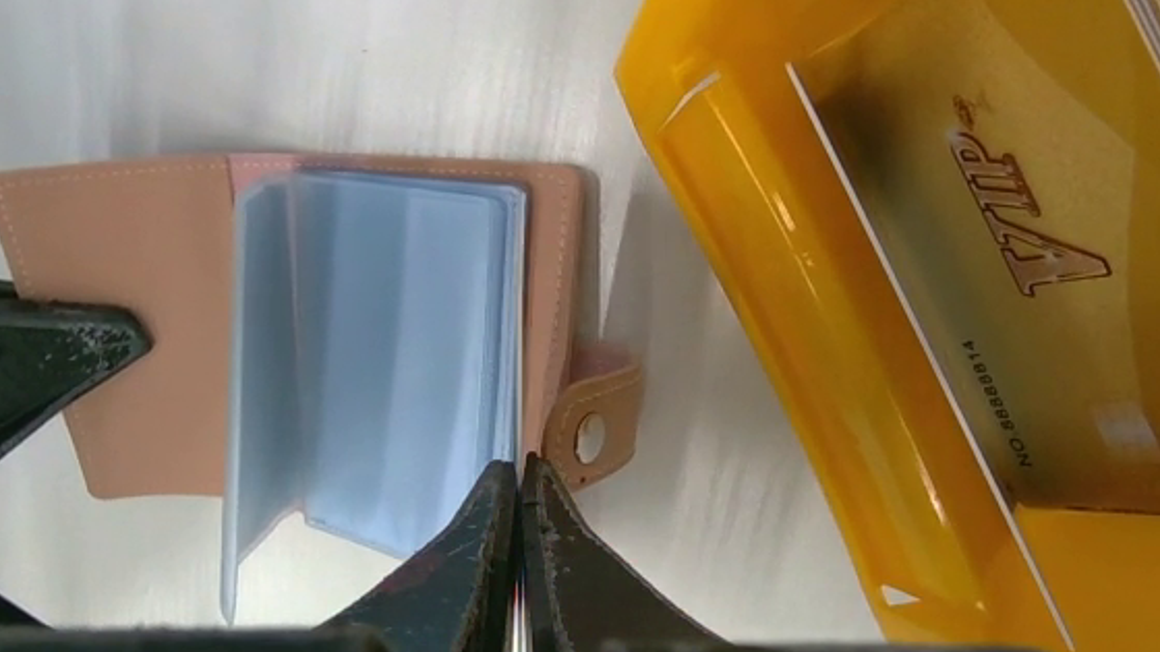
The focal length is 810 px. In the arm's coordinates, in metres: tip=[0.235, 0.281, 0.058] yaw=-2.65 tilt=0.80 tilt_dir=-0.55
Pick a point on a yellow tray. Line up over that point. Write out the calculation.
Yellow tray: at (771, 236)
Spot straight below the gripper: (578, 442)
Gap right in the picture ≈ 0.041 m
Gap up in the picture ≈ 0.044 m
Picture right, in the arm's axes = (cos(yaw), sin(yaw)) = (cos(-2.65), sin(-2.65)) = (-0.882, -0.472)
Picture up, in the arm's axes = (-sin(yaw), cos(yaw)) = (0.472, -0.882)
Move = gap right × picture right + gap up × picture up = 0.041 × (-0.882, -0.472) + 0.044 × (0.472, -0.882) = (-0.015, -0.058) m
Goal = tip + move = (0.235, 0.281) + (-0.015, -0.058) = (0.220, 0.223) m
Length of the move = √((-0.015)² + (-0.058)²) = 0.060 m
Lined up already (within 0.02 m)? 0.060 ≥ 0.02, so no
